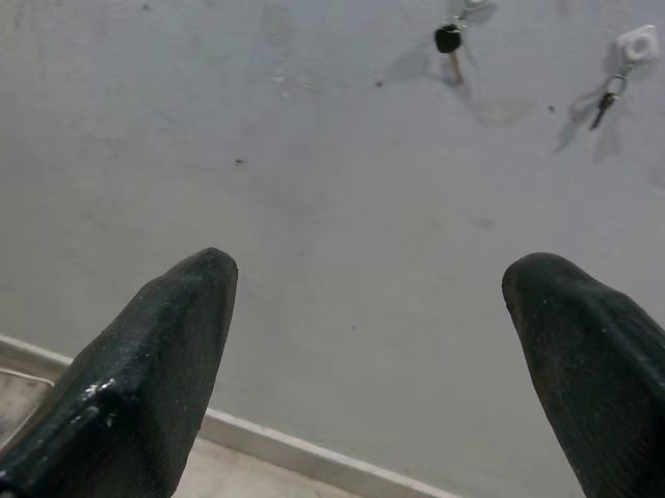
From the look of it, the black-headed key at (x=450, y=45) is 57.2 centimeters from the camera.
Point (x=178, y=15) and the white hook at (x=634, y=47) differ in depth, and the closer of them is the white hook at (x=634, y=47).
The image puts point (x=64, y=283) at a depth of 86.7 centimeters.
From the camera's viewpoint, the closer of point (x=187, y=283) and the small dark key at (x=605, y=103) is point (x=187, y=283).
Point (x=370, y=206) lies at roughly 69.0 centimeters from the camera.
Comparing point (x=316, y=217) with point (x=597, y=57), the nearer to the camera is point (x=597, y=57).
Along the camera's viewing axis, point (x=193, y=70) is 65.6 centimeters out.
